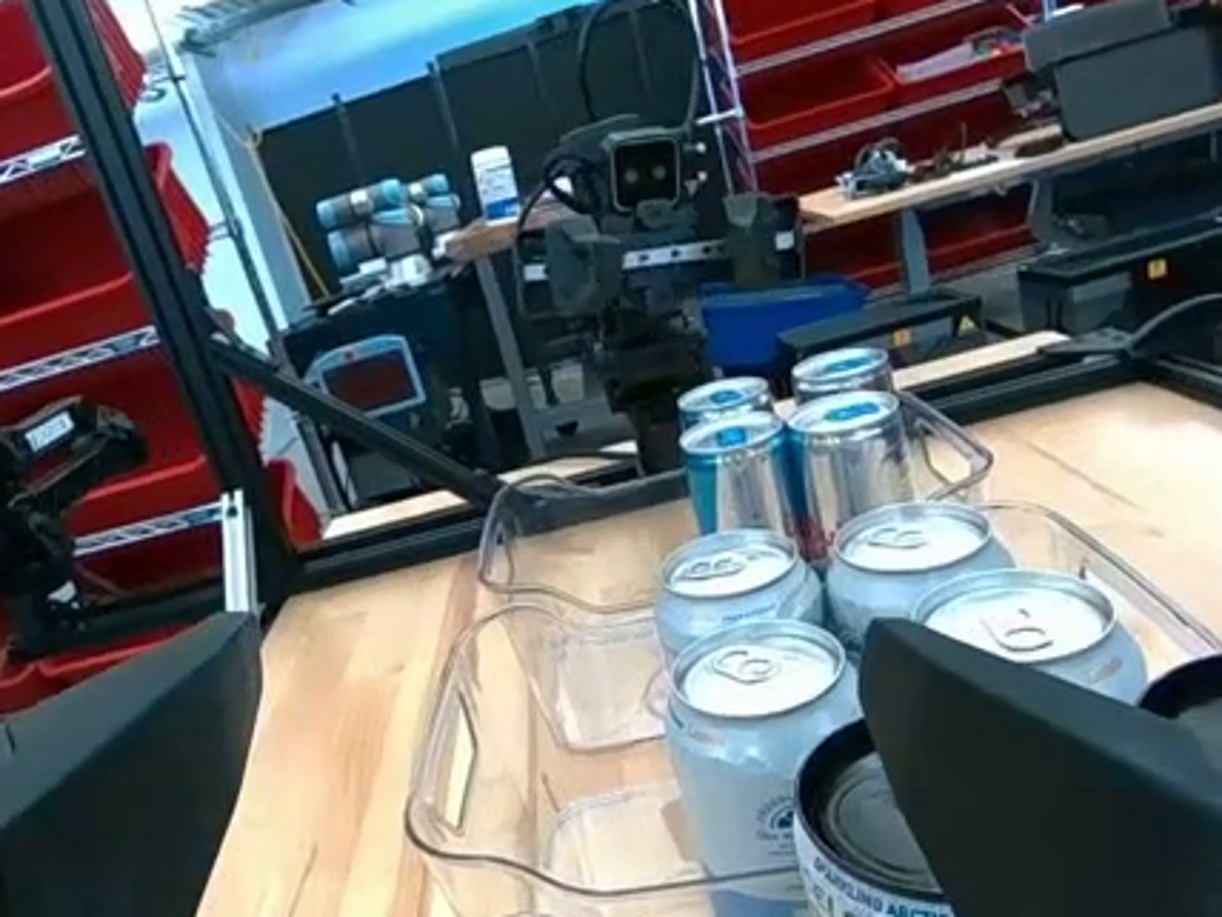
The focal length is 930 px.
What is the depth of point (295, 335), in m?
2.824
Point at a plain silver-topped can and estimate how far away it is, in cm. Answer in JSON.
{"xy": [1026, 615], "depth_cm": 28.1}
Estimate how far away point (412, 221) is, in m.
2.783
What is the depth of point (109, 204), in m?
0.724
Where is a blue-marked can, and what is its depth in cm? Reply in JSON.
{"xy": [735, 489], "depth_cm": 46.0}
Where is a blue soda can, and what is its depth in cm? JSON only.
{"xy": [735, 395], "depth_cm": 52.4}
